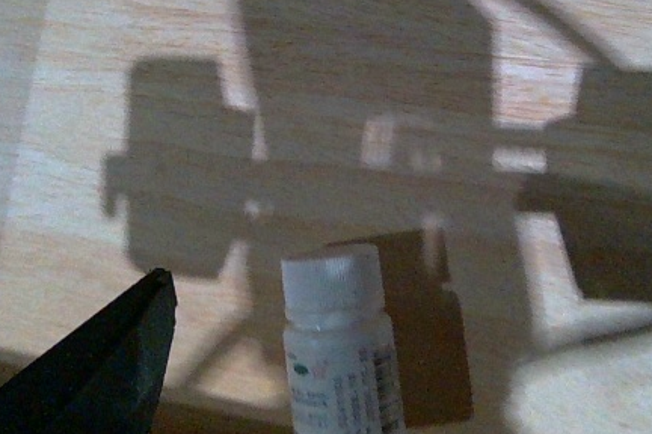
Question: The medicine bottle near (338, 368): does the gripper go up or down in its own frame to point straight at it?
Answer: down

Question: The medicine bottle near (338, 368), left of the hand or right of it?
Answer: left

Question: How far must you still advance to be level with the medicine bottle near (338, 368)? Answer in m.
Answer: 0.028

